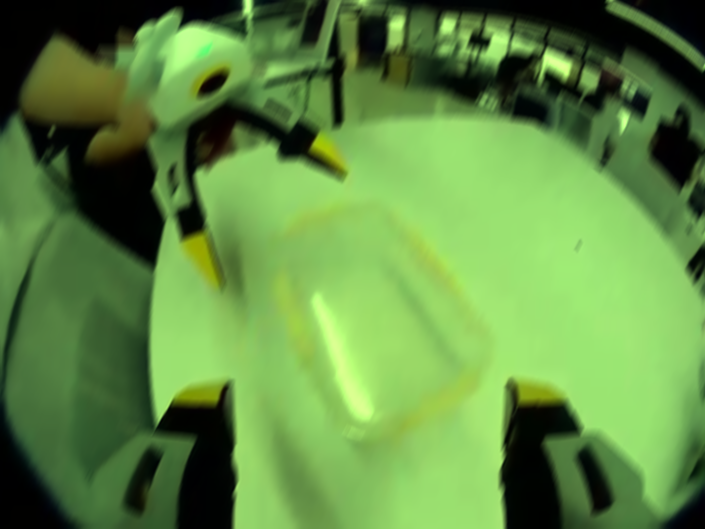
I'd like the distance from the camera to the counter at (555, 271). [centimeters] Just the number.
25.2
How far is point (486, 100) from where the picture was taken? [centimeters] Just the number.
354.6
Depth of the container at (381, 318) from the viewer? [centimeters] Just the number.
22.8
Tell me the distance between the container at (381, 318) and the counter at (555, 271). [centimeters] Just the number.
24.3
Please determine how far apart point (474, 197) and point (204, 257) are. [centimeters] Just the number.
36.1
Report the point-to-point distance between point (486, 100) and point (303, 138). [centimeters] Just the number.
517.8
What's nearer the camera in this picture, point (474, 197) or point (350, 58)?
point (474, 197)
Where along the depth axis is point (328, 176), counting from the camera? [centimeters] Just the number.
38.3
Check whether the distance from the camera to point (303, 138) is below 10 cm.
no
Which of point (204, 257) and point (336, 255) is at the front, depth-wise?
point (204, 257)
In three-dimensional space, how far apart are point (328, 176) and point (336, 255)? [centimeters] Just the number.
16.8
